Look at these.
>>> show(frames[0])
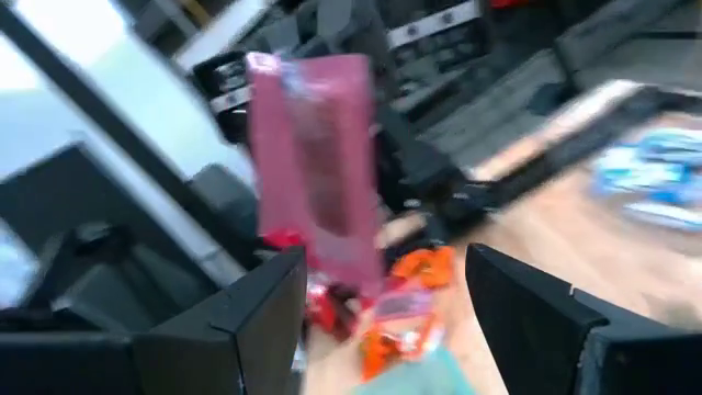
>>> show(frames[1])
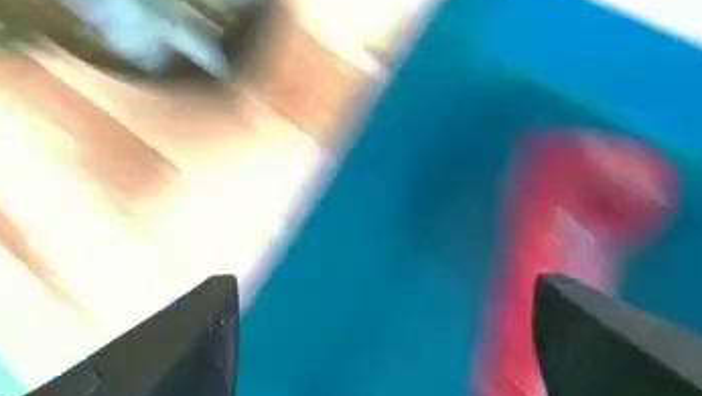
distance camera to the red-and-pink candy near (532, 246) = 23 centimeters
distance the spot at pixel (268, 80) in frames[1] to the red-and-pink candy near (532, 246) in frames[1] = 14 centimeters
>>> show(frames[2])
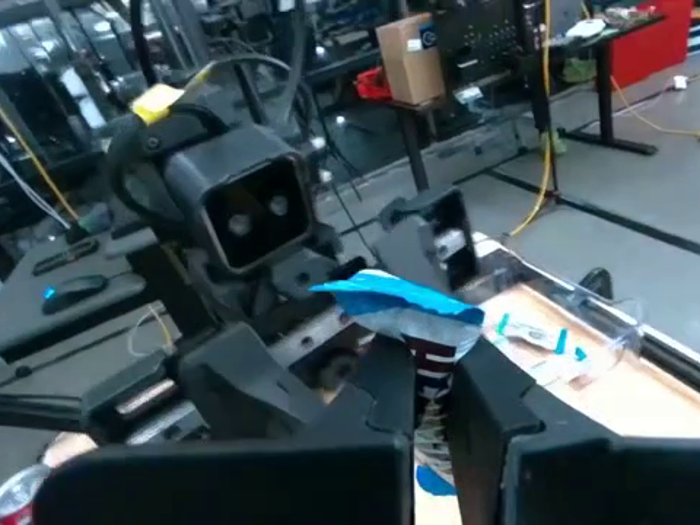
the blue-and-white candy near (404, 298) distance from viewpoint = 9 centimeters
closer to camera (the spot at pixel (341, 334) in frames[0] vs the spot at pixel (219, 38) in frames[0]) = The spot at pixel (341, 334) in frames[0]
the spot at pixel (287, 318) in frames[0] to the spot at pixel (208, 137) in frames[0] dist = 354 centimeters
